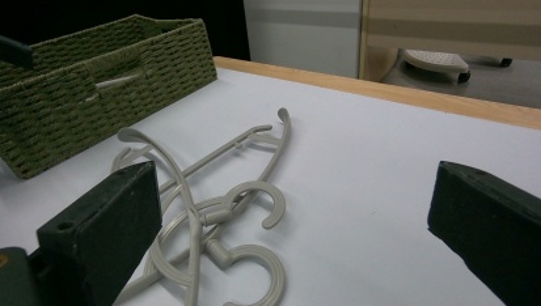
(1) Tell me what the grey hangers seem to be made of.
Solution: Plastic.
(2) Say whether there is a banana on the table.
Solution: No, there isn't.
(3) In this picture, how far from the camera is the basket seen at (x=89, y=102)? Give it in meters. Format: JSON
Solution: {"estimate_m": 0.421}
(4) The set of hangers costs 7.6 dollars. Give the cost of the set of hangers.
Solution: The set of hangers costs 7.6 dollars.
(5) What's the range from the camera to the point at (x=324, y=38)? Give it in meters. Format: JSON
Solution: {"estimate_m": 1.510}
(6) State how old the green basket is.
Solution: Can't tell from the photo.
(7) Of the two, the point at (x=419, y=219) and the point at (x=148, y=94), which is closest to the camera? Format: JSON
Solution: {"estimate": "point at (x=419, y=219)"}
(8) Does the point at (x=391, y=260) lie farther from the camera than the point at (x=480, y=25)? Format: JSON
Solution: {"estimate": false}
